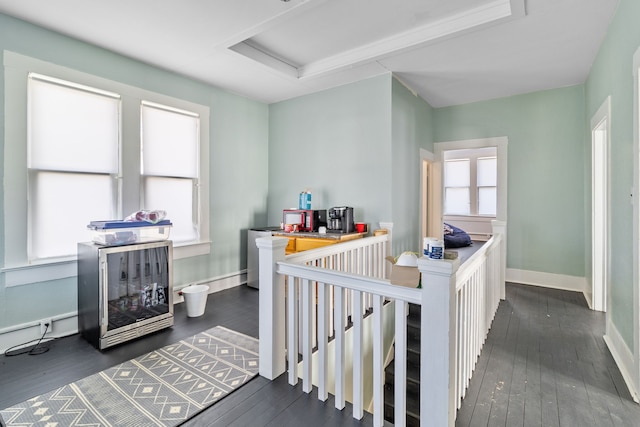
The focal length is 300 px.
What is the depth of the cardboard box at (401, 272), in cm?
152.7
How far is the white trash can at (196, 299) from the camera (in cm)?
311.7
